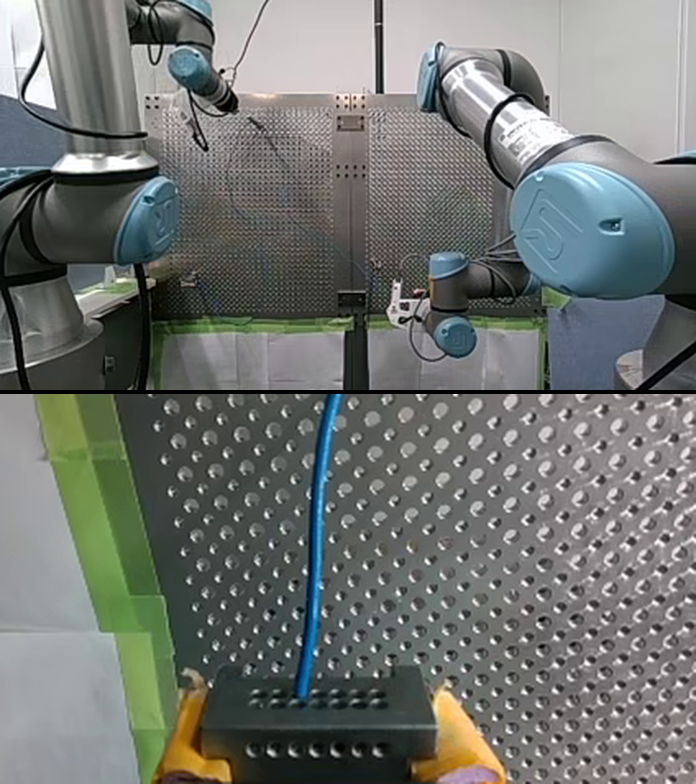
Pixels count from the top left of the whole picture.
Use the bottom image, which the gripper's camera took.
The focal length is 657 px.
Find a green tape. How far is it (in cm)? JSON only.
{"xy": [112, 564], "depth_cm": 44.7}
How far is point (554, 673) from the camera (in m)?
0.449
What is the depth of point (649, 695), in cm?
45.0
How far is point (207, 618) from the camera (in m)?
0.458
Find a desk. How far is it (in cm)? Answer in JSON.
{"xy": [607, 564], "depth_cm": 41.6}
